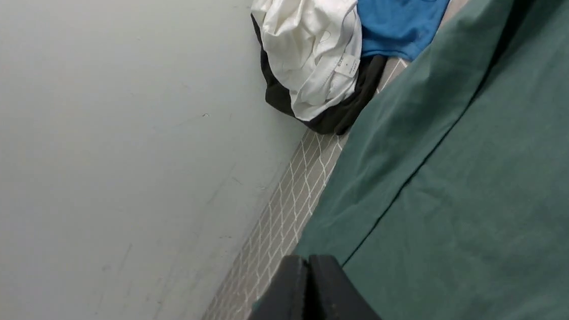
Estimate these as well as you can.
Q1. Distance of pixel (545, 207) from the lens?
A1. 0.276 meters

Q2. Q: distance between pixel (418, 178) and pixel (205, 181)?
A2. 0.554 meters

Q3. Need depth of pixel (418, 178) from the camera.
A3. 0.419 meters

